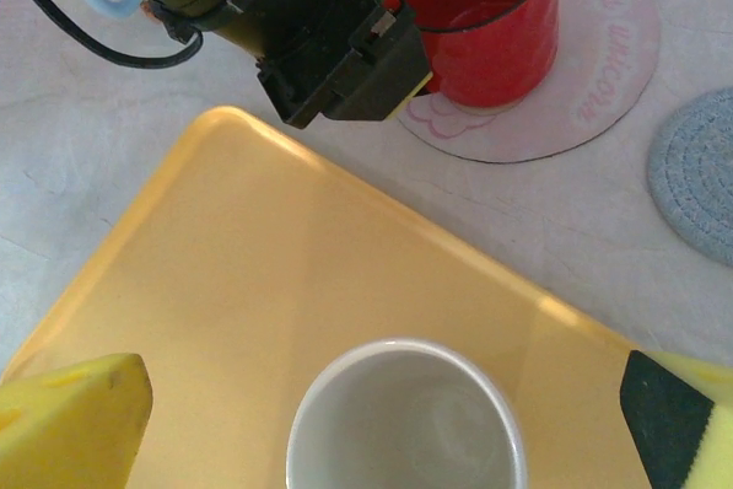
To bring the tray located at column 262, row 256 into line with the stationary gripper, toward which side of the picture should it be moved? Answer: right
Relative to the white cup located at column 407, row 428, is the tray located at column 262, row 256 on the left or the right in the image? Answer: left
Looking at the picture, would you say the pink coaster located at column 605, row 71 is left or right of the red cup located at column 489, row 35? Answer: right
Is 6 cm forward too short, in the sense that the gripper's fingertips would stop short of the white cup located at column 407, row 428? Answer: yes
